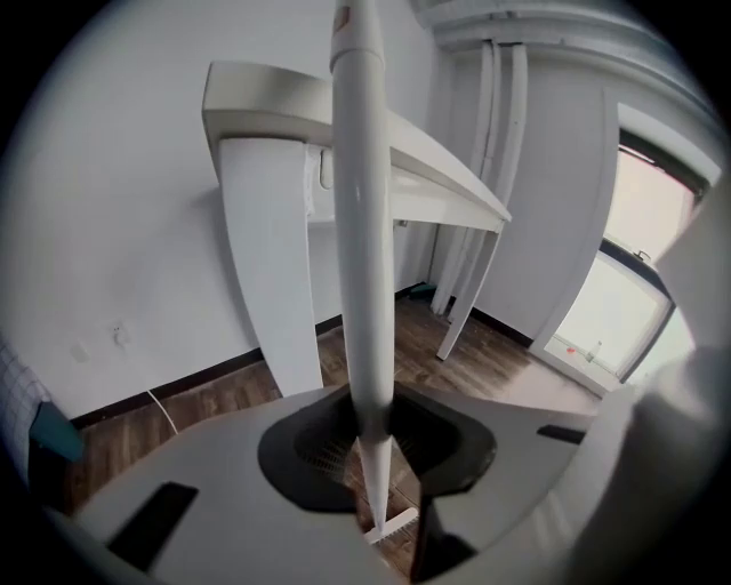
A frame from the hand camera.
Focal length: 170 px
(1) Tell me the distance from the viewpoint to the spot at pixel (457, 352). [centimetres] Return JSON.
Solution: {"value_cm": 93.1}
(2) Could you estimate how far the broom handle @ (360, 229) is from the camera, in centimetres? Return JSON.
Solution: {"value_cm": 5.4}
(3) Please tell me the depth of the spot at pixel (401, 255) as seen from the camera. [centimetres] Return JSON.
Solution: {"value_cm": 114.7}
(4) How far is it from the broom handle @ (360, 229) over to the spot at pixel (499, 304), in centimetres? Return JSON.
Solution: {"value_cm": 139.9}
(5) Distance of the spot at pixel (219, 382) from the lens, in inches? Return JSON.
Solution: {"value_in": 23.2}
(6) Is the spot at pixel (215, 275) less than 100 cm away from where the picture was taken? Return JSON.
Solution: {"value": true}
